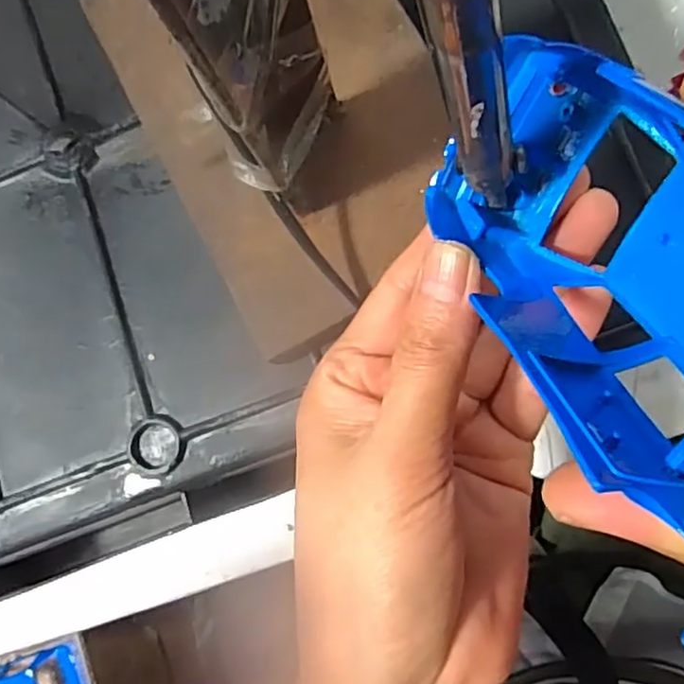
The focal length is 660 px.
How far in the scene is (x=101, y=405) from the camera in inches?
9.89

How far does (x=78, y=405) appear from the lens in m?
0.253

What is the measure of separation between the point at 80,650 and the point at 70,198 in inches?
14.63

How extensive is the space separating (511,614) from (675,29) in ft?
0.937

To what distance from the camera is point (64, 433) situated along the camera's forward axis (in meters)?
0.254

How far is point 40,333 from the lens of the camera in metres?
0.260

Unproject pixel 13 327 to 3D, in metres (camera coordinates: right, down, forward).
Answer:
(-0.124, -0.006, 0.263)

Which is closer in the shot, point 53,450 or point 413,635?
point 413,635

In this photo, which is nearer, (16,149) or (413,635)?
(413,635)

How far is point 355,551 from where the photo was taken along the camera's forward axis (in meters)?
0.152

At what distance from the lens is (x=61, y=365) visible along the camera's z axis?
257mm

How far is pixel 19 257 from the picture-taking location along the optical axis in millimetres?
265

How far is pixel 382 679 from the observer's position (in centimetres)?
15.1

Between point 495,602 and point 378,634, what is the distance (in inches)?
1.35

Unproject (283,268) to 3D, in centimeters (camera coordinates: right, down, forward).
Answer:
(-1.9, -2.6, 22.8)

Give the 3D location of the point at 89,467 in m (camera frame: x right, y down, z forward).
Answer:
(-0.090, 0.045, 0.250)

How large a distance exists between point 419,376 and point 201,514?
13.3cm

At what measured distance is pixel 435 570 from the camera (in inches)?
5.90

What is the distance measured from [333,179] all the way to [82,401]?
0.407ft

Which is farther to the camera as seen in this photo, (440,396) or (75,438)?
(75,438)
